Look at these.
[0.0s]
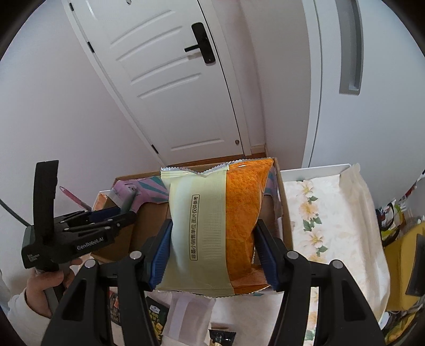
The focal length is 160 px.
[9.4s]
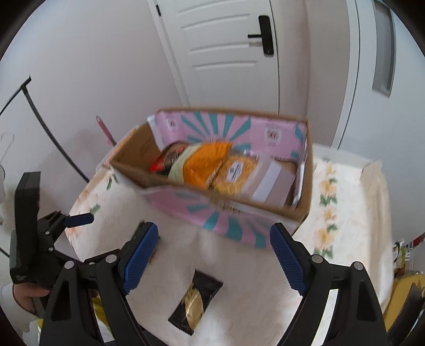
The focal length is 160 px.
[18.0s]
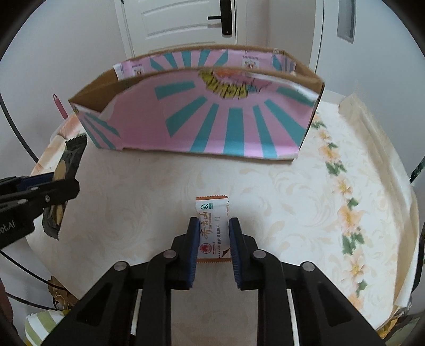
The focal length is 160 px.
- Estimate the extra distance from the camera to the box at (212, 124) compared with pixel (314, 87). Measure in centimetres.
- ~5.6 cm
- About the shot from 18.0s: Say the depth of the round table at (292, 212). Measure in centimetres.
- ~14.2 cm
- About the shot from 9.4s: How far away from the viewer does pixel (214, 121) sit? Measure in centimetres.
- ~29.8 cm
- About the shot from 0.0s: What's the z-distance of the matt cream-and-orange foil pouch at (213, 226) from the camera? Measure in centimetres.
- ~9.8 cm
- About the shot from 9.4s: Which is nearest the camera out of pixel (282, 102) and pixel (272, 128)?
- Pixel (272, 128)
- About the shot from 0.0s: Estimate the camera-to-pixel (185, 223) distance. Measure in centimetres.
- ~10.4 cm
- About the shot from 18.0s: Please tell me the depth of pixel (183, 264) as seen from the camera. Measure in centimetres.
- ~7.1 cm
